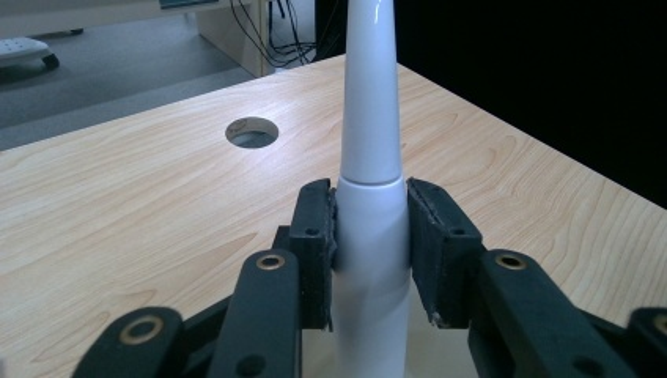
The z-distance from the camera to point column 394, row 139 is 8.8cm.
Along the camera's viewing axis, point column 63, row 218 is 23.4cm out.
The distance of point column 294, row 174 from point column 559, row 284 is about 21.5cm.
Looking through the camera, point column 620, row 285 is about 24.7cm away.
